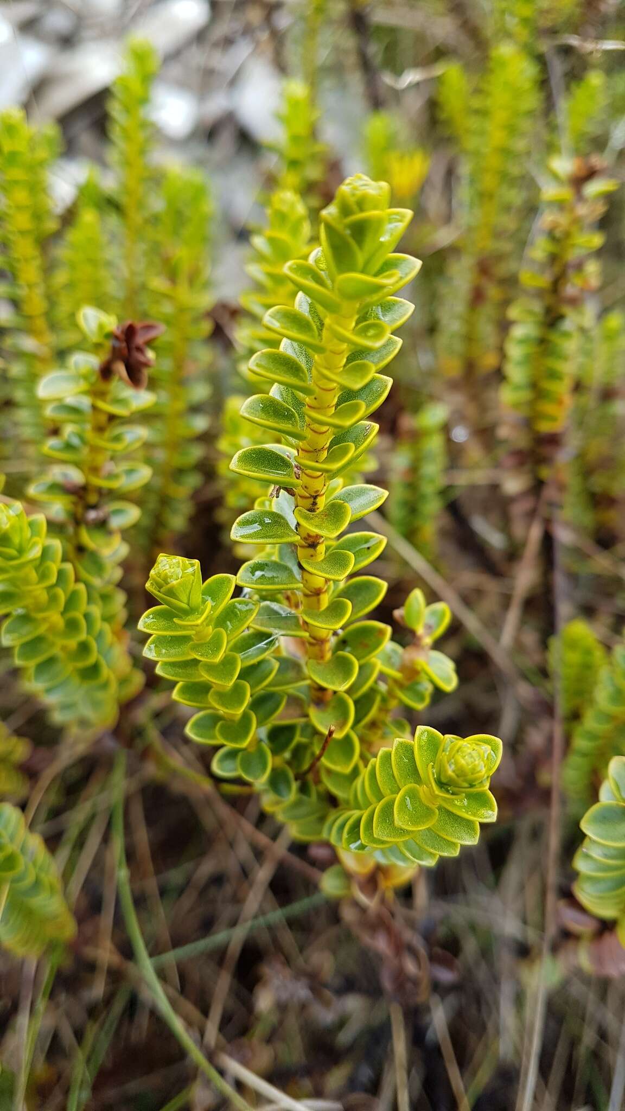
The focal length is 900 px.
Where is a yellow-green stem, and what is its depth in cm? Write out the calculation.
Position in the image: (318, 479)
Opposite edges: (308, 656), (331, 315)
Apparent span = √((331 − 308)² + (656 − 315)²) = 342 px
Physical span ≈ 5.5 cm
Depth = focal length × physical span / apparent span = 900 × 5.5 / 342 = 14.5 cm
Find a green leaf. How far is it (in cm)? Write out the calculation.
Position in the image: (265, 466)
Opposite edges: (234, 457), (300, 479)
Apparent span = √((300 − 234)² + (479 − 457)²) = 70 px
Physical span ≈ 1.2 cm
Depth = focal length × physical span / apparent span = 900 × 1.2 / 70 = 15.4 cm
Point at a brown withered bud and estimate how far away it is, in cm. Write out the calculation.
Position in the image: (131, 352)
Opposite edges: (121, 380), (146, 320)
Apparent span = √((146 − 121)² + (380 − 320)²) = 65 px
Physical span ≈ 1.4 cm
Depth = focal length × physical span / apparent span = 900 × 1.4 / 65 = 19.4 cm
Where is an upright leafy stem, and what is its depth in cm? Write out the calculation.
Position in the image: (300, 587)
Opposite edges: (295, 831), (345, 181)
Apparent span = √((345 − 295)² + (831 − 181)²) = 652 px
Physical span ≈ 11.2 cm
Depth = focal length × physical span / apparent span = 900 × 11.2 / 652 = 15.5 cm
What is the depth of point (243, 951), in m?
0.28
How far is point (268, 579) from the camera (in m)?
0.15
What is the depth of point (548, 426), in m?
0.29
